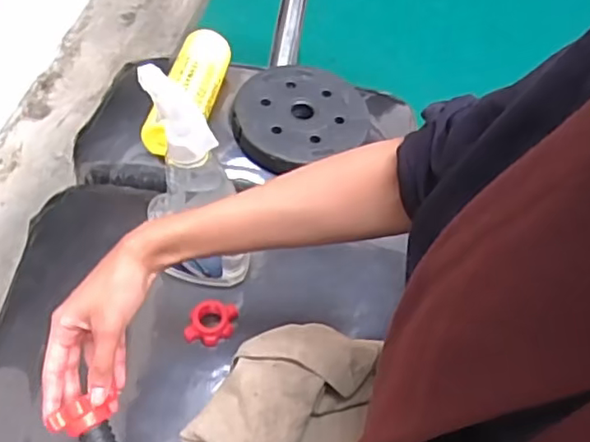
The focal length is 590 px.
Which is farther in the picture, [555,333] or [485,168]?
[485,168]

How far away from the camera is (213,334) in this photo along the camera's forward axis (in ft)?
1.87

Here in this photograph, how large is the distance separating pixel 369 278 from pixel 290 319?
3.79 inches

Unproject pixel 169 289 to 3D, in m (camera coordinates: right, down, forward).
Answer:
(-0.124, 0.068, 0.584)

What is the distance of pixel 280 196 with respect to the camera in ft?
1.37

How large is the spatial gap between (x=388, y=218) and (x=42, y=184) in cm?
117.4

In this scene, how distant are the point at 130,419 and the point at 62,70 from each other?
47.79 inches

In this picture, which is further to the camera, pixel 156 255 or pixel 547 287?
pixel 156 255

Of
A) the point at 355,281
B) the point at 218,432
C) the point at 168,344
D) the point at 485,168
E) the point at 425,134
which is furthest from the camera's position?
the point at 355,281

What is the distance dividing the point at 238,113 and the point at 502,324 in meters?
0.57

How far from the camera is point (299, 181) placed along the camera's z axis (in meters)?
0.42

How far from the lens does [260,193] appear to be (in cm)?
42.7

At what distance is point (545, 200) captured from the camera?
0.635ft

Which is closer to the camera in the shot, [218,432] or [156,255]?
[156,255]

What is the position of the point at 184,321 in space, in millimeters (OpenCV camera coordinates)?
(-108, 99, 582)

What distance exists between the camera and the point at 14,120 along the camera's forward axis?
1462 mm

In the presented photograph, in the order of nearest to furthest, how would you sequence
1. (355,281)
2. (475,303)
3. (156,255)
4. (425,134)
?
(475,303), (425,134), (156,255), (355,281)

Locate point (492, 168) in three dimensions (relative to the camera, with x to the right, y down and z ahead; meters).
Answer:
(0.100, -0.027, 0.302)

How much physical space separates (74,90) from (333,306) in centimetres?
117.7

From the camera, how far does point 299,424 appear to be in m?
0.52

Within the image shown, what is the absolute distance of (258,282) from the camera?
607 millimetres

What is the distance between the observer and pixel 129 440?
21.22 inches
